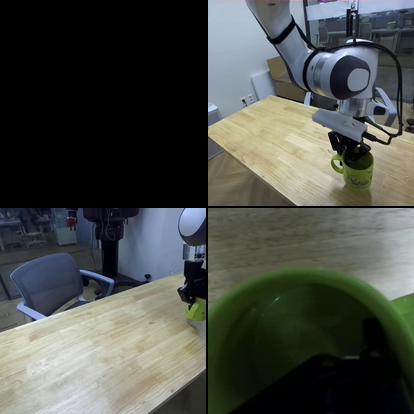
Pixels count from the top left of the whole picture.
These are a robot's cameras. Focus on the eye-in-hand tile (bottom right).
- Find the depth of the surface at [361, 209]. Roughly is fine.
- 235 mm.
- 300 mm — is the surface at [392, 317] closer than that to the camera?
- Yes.
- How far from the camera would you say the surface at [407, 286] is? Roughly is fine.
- 240 mm.
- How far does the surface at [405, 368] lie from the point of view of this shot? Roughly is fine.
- 133 mm.
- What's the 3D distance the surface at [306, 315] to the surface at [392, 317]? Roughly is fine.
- 76 mm.
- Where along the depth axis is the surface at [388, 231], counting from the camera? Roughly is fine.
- 236 mm.
